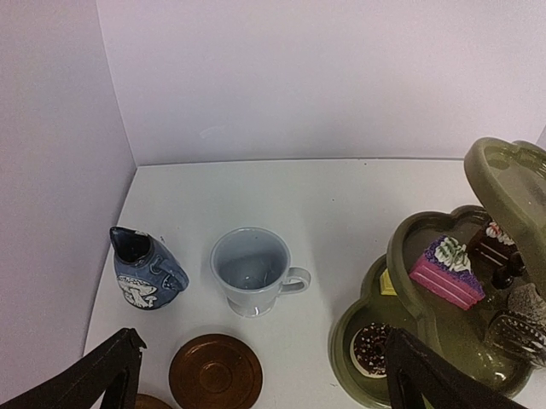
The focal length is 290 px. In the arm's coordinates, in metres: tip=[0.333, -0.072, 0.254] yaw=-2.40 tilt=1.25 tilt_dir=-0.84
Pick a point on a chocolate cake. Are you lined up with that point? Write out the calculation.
Chocolate cake: at (499, 247)
Where the gripper would land, going straight down: below the picture
Offset right in the picture ≈ 0.244 m
Offset up in the picture ≈ 0.103 m
Picture right, in the arm's axes = (cos(yaw), sin(yaw)) = (cos(-2.40), sin(-2.40)) = (-0.737, -0.675)
Picture up, in the arm's axes = (-sin(yaw), cos(yaw)) = (0.675, -0.737)
Move = offset right * picture right + offset up * picture up = 0.244 * (-0.737, -0.675) + 0.103 * (0.675, -0.737) = (-0.110, -0.241) m
Goal = tip + move = (0.333, -0.072) + (-0.110, -0.241) = (0.223, -0.313) m
Distance to move = sqrt((-0.110)^2 + (-0.241)^2) = 0.265 m
Lined up (within 0.02 m)? 0.265 >= 0.02, so no
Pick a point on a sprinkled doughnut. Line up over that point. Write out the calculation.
Sprinkled doughnut: at (371, 349)
Where the gripper would land, going straight down: below the picture
Offset right in the picture ≈ 0.130 m
Offset up in the picture ≈ 0.061 m
Picture right, in the arm's axes = (cos(yaw), sin(yaw)) = (cos(-2.40), sin(-2.40)) = (-0.737, -0.675)
Picture up, in the arm's axes = (-sin(yaw), cos(yaw)) = (0.675, -0.737)
Move = offset right * picture right + offset up * picture up = 0.130 * (-0.737, -0.675) + 0.061 * (0.675, -0.737) = (-0.055, -0.133) m
Goal = tip + move = (0.333, -0.072) + (-0.055, -0.133) = (0.278, -0.205) m
Distance to move = sqrt((-0.055)^2 + (-0.133)^2) = 0.144 m
Lined up already (within 0.02 m)? 0.144 >= 0.02, so no
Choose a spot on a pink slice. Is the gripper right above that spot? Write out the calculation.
Pink slice: at (444, 275)
Where the gripper would land, going straight down: below the picture
Offset right in the picture ≈ 0.154 m
Offset up in the picture ≈ 0.078 m
Picture right, in the arm's axes = (cos(yaw), sin(yaw)) = (cos(-2.40), sin(-2.40)) = (-0.737, -0.675)
Picture up, in the arm's axes = (-sin(yaw), cos(yaw)) = (0.675, -0.737)
Move = offset right * picture right + offset up * picture up = 0.154 * (-0.737, -0.675) + 0.078 * (0.675, -0.737) = (-0.061, -0.161) m
Goal = tip + move = (0.333, -0.072) + (-0.061, -0.161) = (0.272, -0.233) m
Distance to move = sqrt((-0.061)^2 + (-0.161)^2) = 0.172 m
Lined up (within 0.02 m)? 0.172 >= 0.02, so no
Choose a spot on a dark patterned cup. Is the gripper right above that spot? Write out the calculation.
Dark patterned cup: at (145, 273)
Where the gripper would land, going straight down: below the picture
Offset right in the picture ≈ -0.138 m
Offset up in the picture ≈ 0.141 m
Picture right, in the arm's axes = (cos(yaw), sin(yaw)) = (cos(-2.40), sin(-2.40)) = (-0.737, -0.675)
Picture up, in the arm's axes = (-sin(yaw), cos(yaw)) = (0.675, -0.737)
Move = offset right * picture right + offset up * picture up = -0.138 * (-0.737, -0.675) + 0.141 * (0.675, -0.737) = (0.197, -0.011) m
Goal = tip + move = (0.333, -0.072) + (0.197, -0.011) = (0.530, -0.083) m
Distance to move = sqrt(0.197^2 + (-0.011)^2) = 0.197 m
Lined up (within 0.02 m)? 0.197 >= 0.02, so no
